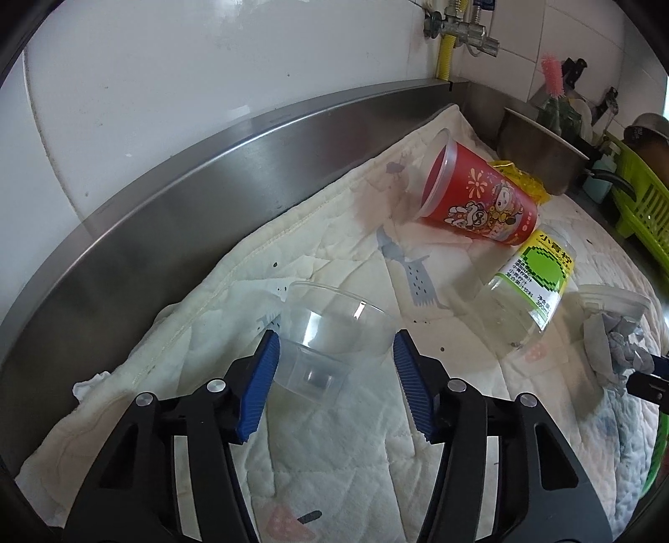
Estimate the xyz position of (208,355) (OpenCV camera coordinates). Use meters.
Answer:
(-0.062, 0.041, 0.108)

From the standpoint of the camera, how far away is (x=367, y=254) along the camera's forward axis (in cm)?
20.6

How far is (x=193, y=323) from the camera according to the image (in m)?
0.096

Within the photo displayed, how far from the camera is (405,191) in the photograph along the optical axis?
25.3 centimetres

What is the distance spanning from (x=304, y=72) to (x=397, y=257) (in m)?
0.156

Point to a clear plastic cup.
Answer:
(330, 334)

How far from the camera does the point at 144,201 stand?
0.074m

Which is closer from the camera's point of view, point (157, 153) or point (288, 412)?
point (157, 153)

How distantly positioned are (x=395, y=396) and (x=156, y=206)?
15.5 cm

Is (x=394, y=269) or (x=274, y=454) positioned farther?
(x=394, y=269)

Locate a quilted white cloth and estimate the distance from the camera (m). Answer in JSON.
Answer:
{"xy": [335, 460], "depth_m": 0.114}

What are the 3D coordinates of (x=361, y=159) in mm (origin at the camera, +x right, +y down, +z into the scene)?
(19, -87, 189)

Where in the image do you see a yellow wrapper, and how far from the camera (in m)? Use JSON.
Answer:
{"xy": [523, 178], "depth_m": 0.232}

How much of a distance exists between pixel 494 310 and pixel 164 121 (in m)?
0.213

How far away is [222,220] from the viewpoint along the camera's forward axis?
0.357ft

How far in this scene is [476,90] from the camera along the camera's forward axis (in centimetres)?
39.3

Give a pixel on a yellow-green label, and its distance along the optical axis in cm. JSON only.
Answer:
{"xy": [531, 284], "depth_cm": 13.5}

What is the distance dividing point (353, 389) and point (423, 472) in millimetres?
69

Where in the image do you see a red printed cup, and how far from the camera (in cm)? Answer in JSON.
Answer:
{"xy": [473, 196], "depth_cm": 18.1}

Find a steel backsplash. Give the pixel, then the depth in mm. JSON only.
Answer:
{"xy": [176, 226], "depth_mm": 89}

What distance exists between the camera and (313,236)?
0.170 m

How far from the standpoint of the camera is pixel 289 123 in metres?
0.115

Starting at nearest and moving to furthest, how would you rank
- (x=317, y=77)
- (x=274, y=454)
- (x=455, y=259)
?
(x=274, y=454) < (x=317, y=77) < (x=455, y=259)
